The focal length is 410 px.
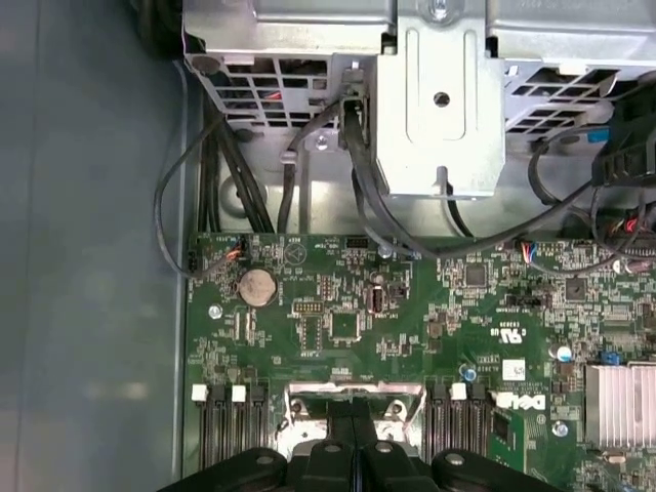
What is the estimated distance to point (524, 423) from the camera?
0.194 m

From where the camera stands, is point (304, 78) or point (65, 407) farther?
point (304, 78)

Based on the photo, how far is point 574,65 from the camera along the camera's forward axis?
15.7cm

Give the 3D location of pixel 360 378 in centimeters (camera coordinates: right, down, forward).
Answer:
(1.9, 7.2, 22.7)

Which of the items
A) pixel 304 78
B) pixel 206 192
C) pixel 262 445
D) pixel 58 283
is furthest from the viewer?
pixel 206 192

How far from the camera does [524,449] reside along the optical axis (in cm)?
19.4

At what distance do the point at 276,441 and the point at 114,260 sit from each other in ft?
0.436

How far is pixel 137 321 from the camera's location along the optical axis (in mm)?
172

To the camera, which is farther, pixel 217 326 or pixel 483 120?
pixel 217 326

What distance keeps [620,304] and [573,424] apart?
74 mm

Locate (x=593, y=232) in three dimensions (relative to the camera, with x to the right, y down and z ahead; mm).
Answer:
(149, -10, 224)

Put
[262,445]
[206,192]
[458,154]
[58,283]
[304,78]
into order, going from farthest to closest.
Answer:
[206,192], [262,445], [304,78], [458,154], [58,283]

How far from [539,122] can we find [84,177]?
0.220 metres

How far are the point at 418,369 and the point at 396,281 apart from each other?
5.1 cm

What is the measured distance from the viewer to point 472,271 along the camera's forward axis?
0.756 feet

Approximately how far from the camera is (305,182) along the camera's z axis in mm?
246

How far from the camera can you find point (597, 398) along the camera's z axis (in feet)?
0.720

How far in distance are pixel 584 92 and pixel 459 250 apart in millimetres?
93

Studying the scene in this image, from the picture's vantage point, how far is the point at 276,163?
250mm

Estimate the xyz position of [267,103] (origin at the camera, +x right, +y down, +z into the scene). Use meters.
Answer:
(-0.029, -0.074, 0.203)

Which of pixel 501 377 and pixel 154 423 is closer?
pixel 154 423

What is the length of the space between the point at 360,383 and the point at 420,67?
16.2cm

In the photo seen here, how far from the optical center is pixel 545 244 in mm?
232
